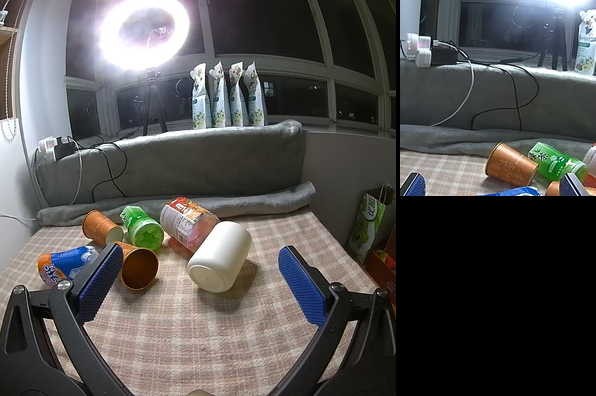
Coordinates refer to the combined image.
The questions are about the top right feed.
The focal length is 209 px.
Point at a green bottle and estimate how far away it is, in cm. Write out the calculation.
Pixel: (556, 160)
Edges: (549, 180), (562, 153)
Size in the image = sqrt((562 - 549)^2 + (180 - 153)^2) = 30 px
Real size: about 5.7 cm
Depth = focal length * real size / size in the image = 209 * 5.7 / 30 = 39.7 cm
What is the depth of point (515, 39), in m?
1.193
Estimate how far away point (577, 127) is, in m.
0.494
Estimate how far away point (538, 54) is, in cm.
120.4
